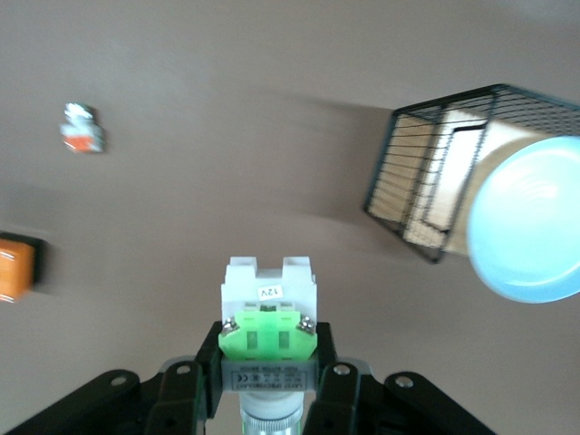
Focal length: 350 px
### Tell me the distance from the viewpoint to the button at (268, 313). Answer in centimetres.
13

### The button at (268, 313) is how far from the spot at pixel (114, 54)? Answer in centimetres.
50

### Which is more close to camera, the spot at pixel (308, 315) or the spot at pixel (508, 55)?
spot at pixel (308, 315)

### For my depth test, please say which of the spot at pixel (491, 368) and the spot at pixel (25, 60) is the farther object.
spot at pixel (491, 368)

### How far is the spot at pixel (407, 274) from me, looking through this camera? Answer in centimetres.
58

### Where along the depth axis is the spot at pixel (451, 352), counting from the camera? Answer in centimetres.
61

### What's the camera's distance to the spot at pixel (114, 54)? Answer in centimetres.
48

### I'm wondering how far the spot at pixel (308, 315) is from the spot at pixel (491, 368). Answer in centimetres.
64

